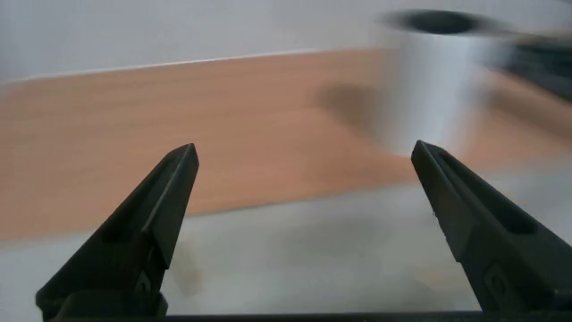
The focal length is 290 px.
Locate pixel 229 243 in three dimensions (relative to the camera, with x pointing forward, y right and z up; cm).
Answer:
(42.8, -8.2, -11.7)

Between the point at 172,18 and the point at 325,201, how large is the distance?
0.667 meters

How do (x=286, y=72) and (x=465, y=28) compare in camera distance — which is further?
(x=286, y=72)

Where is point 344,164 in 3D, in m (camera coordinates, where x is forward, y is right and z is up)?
(0.465, 0.095, 0.001)

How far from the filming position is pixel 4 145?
537mm

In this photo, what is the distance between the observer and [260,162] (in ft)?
1.555

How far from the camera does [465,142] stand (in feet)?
1.640

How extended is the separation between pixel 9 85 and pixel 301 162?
820mm

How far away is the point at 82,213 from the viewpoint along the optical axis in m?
0.402

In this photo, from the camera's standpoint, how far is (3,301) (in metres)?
0.424

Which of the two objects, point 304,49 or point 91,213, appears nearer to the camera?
point 91,213

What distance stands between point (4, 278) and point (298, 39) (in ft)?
2.830

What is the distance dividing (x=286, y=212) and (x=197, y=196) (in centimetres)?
13.7

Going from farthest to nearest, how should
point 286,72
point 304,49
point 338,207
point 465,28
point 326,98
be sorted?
point 304,49
point 286,72
point 326,98
point 338,207
point 465,28

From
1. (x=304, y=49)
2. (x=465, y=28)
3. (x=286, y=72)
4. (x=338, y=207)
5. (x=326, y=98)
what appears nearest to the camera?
(x=465, y=28)

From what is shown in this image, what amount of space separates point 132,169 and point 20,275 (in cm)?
20.5

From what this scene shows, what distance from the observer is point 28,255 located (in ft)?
1.233

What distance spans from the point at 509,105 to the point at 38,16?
111.1 cm

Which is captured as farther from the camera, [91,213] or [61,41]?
[61,41]

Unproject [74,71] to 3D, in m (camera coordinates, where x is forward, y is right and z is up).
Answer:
(0.801, -0.589, 0.262)

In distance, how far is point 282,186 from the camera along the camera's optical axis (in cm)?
42.8

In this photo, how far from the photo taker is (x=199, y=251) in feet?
1.342

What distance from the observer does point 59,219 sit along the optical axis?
0.395 m
